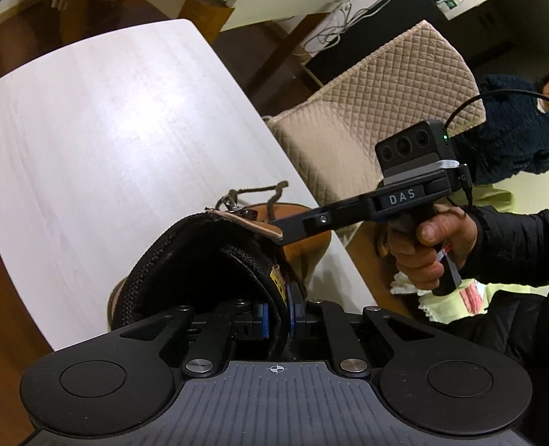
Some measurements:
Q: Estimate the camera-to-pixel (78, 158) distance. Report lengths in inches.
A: 8.5 inches
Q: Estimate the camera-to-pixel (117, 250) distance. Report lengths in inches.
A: 8.9 inches
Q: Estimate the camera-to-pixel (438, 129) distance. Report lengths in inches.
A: 8.7 inches
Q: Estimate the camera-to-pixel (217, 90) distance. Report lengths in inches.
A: 12.9 inches
